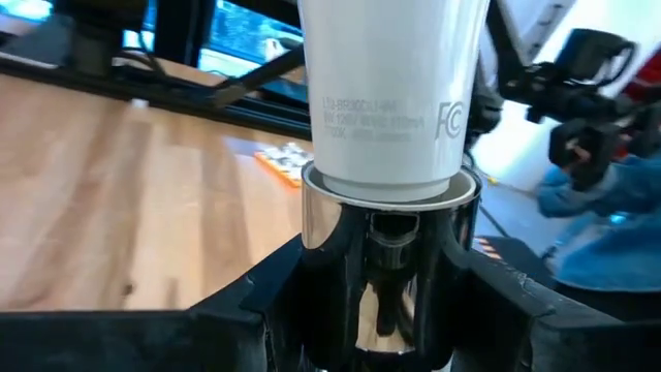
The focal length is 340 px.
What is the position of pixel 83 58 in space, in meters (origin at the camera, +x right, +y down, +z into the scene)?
(-0.297, -0.156, 0.392)

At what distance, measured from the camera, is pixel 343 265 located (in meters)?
0.07

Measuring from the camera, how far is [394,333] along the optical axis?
7.2 cm

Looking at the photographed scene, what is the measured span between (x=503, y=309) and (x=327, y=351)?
0.128ft

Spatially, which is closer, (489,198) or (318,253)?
(318,253)

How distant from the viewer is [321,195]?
0.233ft

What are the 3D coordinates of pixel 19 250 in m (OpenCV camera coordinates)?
(-0.219, 0.042, 0.231)

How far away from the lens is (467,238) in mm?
73

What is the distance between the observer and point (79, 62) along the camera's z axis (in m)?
0.39

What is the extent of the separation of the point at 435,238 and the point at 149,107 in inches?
18.53

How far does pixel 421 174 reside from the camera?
6.7cm

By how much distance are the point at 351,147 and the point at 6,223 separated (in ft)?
0.99

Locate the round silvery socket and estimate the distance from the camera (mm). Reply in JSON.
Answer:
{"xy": [387, 257], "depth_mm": 68}

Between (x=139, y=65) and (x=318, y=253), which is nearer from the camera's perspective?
(x=318, y=253)

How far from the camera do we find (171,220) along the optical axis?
0.31 m

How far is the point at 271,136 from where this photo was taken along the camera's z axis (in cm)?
50.9

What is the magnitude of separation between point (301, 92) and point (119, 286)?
0.45 meters

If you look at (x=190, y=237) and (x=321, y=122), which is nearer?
(x=321, y=122)
